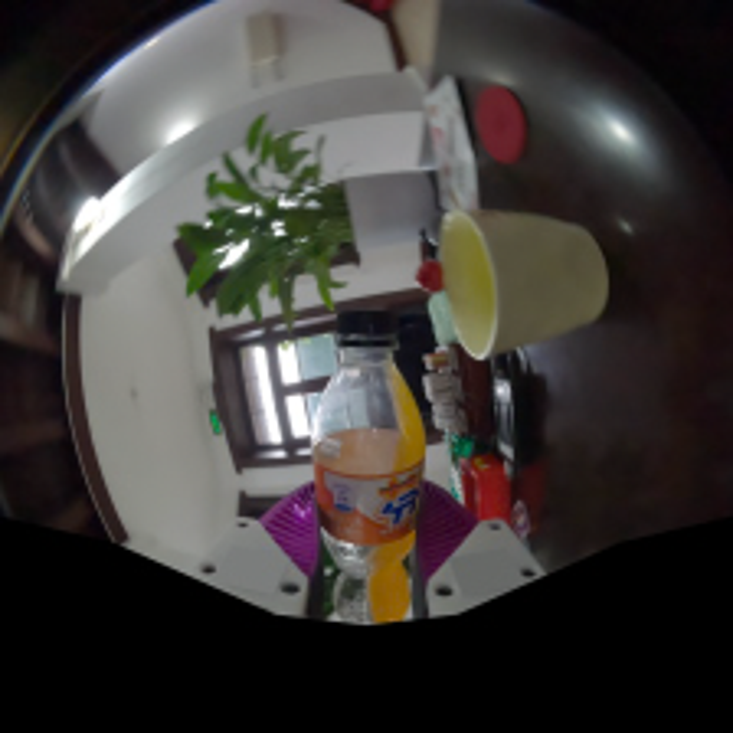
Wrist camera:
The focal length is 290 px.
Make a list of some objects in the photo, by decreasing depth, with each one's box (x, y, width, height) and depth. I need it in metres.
1. window: [209, 291, 229, 180]; 3.743 m
2. green potted plant: [177, 115, 176, 212]; 0.521 m
3. red container: [461, 455, 49, 69]; 0.349 m
4. pale yellow cup: [438, 209, 171, 151]; 0.119 m

